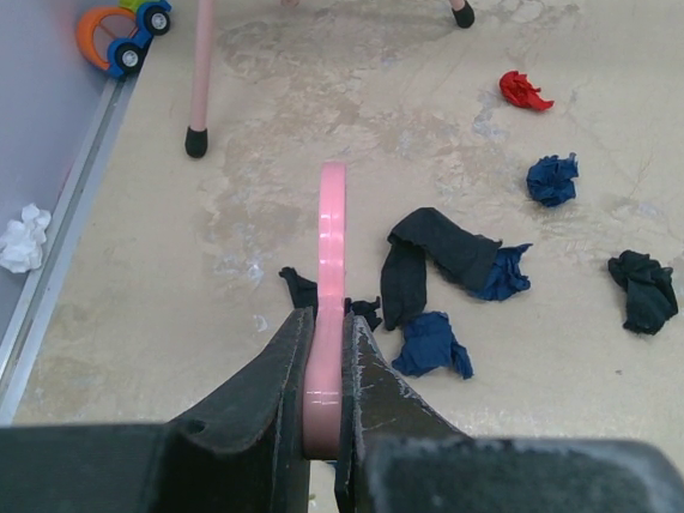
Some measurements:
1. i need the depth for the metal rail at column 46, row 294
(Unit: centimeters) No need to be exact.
The metal rail at column 46, row 294 sits about 42 centimeters away.
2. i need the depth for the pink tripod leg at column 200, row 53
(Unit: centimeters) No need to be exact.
The pink tripod leg at column 200, row 53 sits about 41 centimeters away.
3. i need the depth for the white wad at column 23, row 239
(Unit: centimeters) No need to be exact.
The white wad at column 23, row 239 sits about 43 centimeters away.
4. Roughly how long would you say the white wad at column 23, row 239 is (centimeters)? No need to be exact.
It comes to about 6 centimeters.
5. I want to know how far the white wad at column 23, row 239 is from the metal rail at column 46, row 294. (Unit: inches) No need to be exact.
Approximately 2 inches.
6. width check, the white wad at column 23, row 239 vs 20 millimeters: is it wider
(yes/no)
yes
